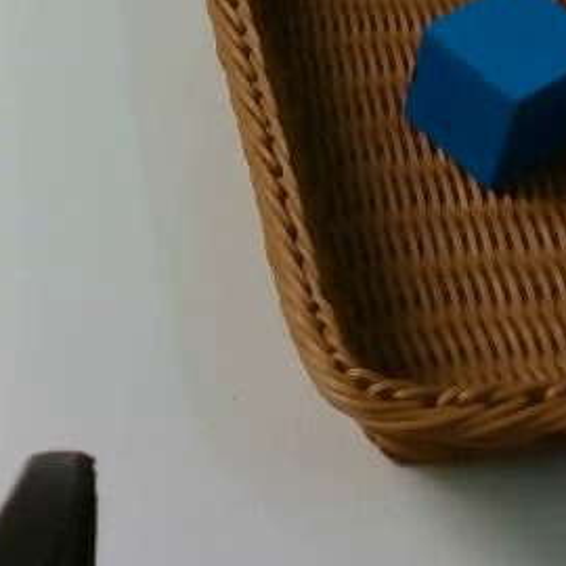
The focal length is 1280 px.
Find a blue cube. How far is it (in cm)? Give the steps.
Position in the image: (510, 70)
Edge pixels: (444, 149), (564, 9)
Apparent size = √((564 − 444)² + (149 − 9)²) = 184 px
Physical size ≈ 6.9 cm
Distance from the camera = focal length × physical size ÷ apparent size = 1280 × 6.9 ÷ 184 = 48.0 cm
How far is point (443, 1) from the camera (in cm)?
58.0
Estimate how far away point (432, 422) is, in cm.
37.1
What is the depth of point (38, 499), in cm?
9.9
